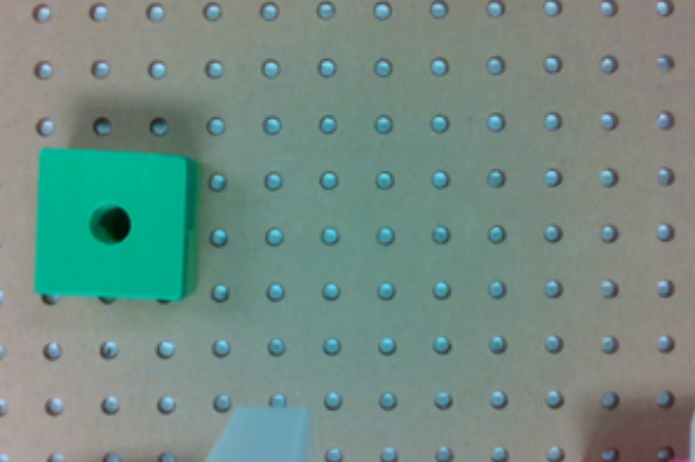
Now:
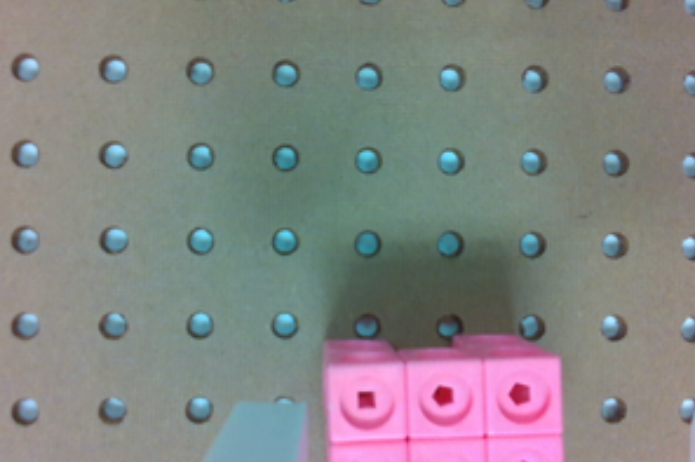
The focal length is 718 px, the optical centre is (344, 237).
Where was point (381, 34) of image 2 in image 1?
[617, 261]
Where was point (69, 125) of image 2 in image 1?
[414, 327]
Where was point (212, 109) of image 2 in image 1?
[505, 314]
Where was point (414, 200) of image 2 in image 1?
[641, 370]
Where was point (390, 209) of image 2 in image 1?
[625, 377]
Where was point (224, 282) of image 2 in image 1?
[515, 427]
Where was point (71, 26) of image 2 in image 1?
[414, 264]
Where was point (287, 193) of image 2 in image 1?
[555, 368]
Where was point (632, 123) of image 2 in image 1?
out of view
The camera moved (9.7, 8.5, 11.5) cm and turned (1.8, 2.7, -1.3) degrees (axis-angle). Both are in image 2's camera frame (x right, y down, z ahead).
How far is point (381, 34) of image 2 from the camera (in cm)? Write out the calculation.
Match in image 1: (617, 261)
Lens distortion: small
Corrected for the turn = (617, 261) rotated by (-1.8, -2.7, 1.3) degrees = (578, 289)
Disparity in y = 289 - 34 = 255 px
Pixels from centre = 289 - 237 = 52 px
Depth = (focal length · move down - pixels from centre · move ahead) / disparity = (718 · 8.5 - 52 · 11.5) / 255 = (6103 - 598) / 255 = 5505 / 255 = 21.6 cm
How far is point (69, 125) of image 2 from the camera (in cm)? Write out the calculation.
Match in image 1: (414, 327)
Lens distortion: small
Corrected for the turn = (414, 327) rotated by (-1.8, -2.7, 1.3) degrees = (378, 351)
Disparity in x = 378 - 69 = 309 px
Pixels from centre = 378 - 344 = 34 px
Depth = (focal length · move right - pixels from centre · move ahead) / disparity = (718 · 9.7 - 34 · 11.5) / 309 = (6964.6 - 391) / 309 = 6573.6 / 309 = 21.3 cm
